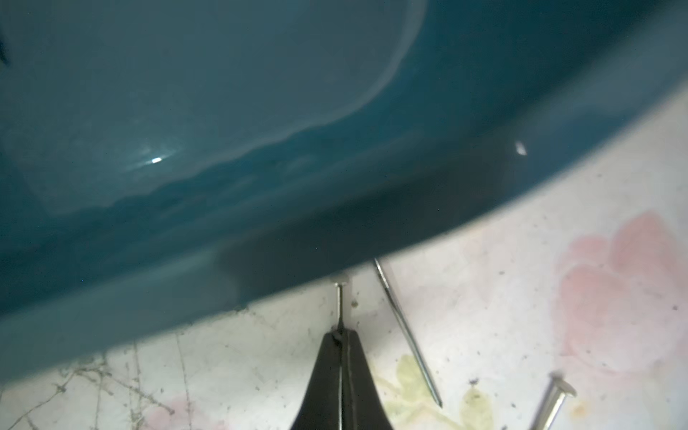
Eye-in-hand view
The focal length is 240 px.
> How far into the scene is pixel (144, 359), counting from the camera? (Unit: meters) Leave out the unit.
0.098
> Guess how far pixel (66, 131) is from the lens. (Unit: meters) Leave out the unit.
0.071
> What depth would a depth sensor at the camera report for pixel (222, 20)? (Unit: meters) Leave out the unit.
0.066
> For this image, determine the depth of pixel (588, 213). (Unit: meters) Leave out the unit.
0.084
